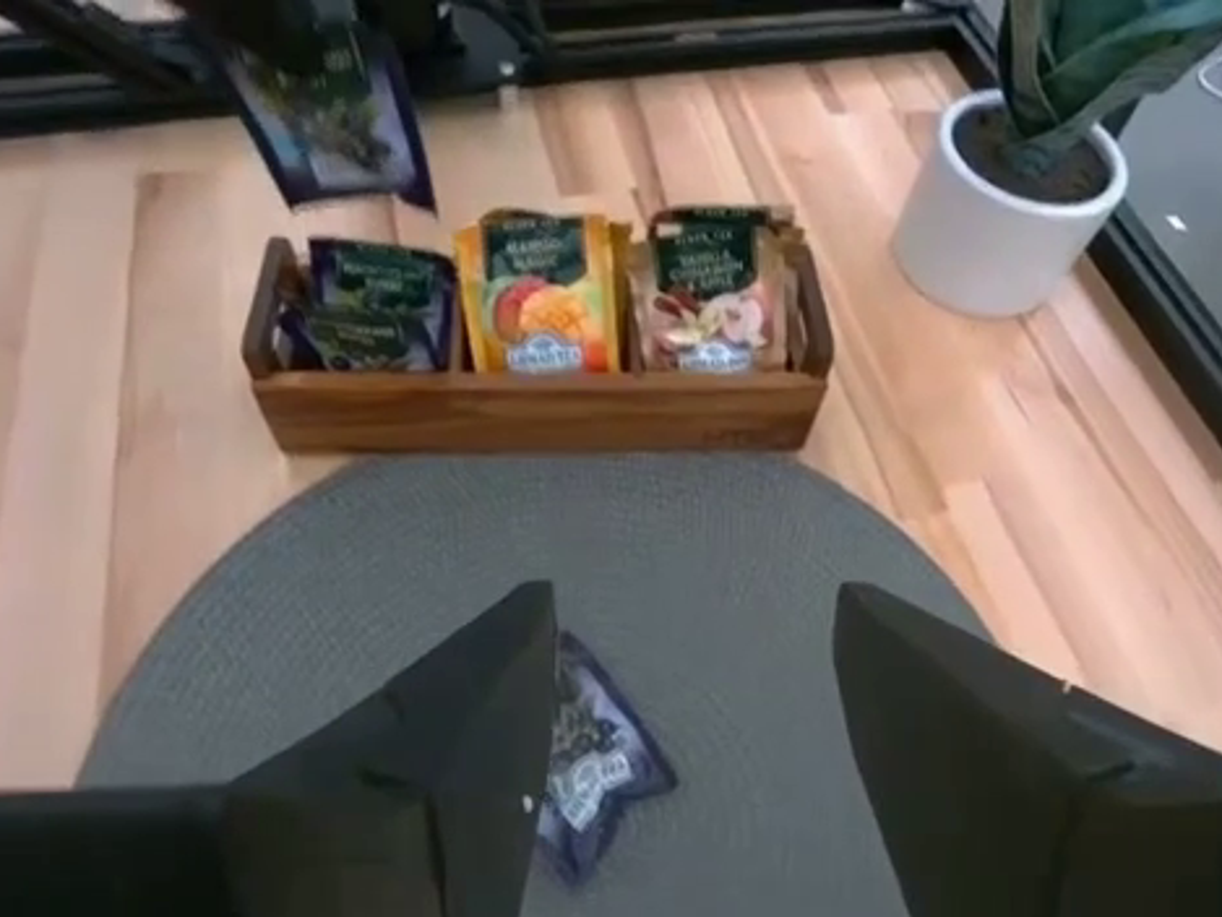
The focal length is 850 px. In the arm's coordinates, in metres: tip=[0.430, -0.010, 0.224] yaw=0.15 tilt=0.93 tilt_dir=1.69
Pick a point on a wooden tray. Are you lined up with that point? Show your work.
Wooden tray: pixel (452, 412)
Spot straight below the gripper: (625, 871)
Error right in the image ≈ -0.078 m
Error up in the image ≈ 0.178 m
Image right, in the arm's axes = (cos(yaw), sin(yaw)) = (cos(0.15), sin(0.15)) = (0.989, 0.149)
Image up, in the arm's axes = (-sin(yaw), cos(yaw)) = (-0.149, 0.989)
Move = error right × image right + error up × image up = -0.078 × (0.989, 0.149) + 0.178 × (-0.149, 0.989) = (-0.104, 0.164) m
Target = tip + move = (0.430, -0.010) + (-0.104, 0.164) = (0.326, 0.154) m
Length of the move = √((-0.104)² + 0.164²) = 0.194 m
Lined up (within 0.02 m)? 0.194 ≥ 0.02, so no
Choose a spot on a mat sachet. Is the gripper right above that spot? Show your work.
Mat sachet: pixel (329, 115)
Spot straight below the gripper: (625, 871)
Error right in the image ≈ -0.105 m
Error up in the image ≈ 0.202 m
Image right, in the arm's axes = (cos(yaw), sin(yaw)) = (cos(0.15), sin(0.15)) = (0.989, 0.149)
Image up, in the arm's axes = (-sin(yaw), cos(yaw)) = (-0.149, 0.989)
Move = error right × image right + error up × image up = -0.105 × (0.989, 0.149) + 0.202 × (-0.149, 0.989) = (-0.134, 0.184) m
Target = tip + move = (0.430, -0.010) + (-0.134, 0.184) = (0.296, 0.174) m
Length of the move = √((-0.134)² + 0.184²) = 0.228 m
Lined up (within 0.02 m)? 0.228 ≥ 0.02, so no
